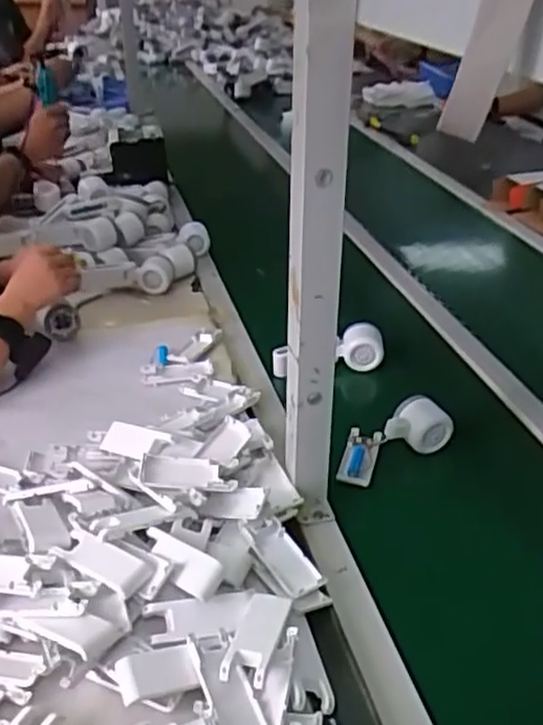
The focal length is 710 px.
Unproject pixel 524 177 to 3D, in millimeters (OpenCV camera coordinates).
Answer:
(594, -434, 1715)

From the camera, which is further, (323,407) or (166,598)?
(323,407)

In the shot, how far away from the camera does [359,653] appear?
25.07 inches

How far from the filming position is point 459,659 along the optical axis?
0.771 meters

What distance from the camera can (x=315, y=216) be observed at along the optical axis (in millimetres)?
636

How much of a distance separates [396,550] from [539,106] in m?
2.153

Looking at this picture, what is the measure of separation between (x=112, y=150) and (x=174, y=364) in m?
0.810

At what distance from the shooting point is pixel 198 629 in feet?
1.997

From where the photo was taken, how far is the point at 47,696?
0.569m

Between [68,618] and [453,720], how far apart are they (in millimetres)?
425

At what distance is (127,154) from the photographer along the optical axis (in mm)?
1643

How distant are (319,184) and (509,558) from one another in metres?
0.489

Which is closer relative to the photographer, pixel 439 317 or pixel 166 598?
pixel 166 598

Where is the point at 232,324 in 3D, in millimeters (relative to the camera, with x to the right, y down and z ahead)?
(-64, -61, 1146)

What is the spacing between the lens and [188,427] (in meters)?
0.852

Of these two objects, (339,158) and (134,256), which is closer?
(339,158)

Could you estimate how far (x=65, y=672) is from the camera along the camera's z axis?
0.580m

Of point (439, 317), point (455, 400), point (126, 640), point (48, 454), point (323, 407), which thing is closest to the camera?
point (126, 640)

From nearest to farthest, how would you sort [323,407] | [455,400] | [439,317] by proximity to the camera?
[323,407], [455,400], [439,317]

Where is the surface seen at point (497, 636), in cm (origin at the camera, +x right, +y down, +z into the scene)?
(24.8, 30.2, 77.8)

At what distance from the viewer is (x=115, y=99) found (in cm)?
235.4

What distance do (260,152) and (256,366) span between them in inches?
46.75

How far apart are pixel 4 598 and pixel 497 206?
1.397 meters
